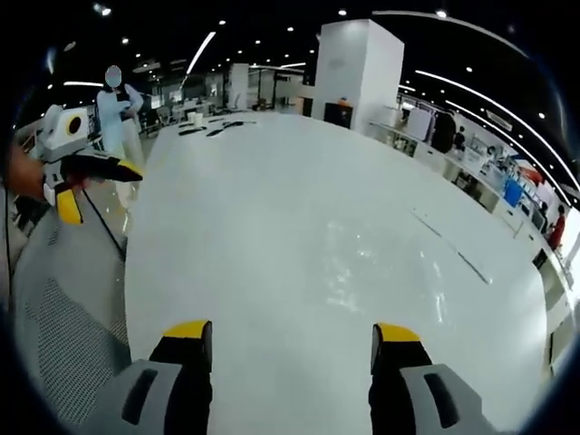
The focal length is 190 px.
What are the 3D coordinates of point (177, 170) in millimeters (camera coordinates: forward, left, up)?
(459, 327, 179)

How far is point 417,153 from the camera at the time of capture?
203.7 cm

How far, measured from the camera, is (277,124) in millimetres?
1008

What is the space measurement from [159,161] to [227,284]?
0.575 metres

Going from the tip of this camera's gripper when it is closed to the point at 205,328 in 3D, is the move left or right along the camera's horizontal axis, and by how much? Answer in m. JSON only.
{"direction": "left", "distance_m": 0.058}

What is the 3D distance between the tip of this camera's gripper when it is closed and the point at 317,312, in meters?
0.090

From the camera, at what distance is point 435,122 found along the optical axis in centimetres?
186.4

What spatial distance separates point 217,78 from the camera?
4380 mm

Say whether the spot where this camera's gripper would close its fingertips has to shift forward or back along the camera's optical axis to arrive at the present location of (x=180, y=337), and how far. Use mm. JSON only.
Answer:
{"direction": "back", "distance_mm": 54}

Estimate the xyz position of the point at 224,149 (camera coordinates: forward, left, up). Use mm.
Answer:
(594, 232, 290)

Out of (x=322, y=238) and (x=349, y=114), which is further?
(x=349, y=114)

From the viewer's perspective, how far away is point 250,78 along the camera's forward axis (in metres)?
4.691

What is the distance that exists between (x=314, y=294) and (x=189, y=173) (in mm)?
442

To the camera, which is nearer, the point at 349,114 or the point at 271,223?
the point at 271,223

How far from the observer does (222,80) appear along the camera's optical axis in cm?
446.9

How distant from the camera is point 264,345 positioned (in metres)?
0.172

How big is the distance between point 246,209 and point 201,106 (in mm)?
5580

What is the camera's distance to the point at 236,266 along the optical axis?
0.246 m

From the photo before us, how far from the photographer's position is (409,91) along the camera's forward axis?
157.09 inches

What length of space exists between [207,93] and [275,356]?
6929mm

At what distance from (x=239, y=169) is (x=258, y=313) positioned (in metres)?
0.388

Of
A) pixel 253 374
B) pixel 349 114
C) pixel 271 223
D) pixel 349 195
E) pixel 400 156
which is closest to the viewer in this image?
pixel 253 374

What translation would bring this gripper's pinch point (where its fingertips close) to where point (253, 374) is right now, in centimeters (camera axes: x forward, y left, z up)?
(1.9, 4.8, -8.4)

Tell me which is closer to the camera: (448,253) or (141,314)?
(141,314)

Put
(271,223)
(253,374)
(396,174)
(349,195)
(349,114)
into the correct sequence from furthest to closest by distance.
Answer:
1. (349,114)
2. (396,174)
3. (349,195)
4. (271,223)
5. (253,374)

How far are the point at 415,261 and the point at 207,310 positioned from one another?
0.327 metres

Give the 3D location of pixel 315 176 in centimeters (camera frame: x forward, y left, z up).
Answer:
(47.4, -6.5, 14.6)
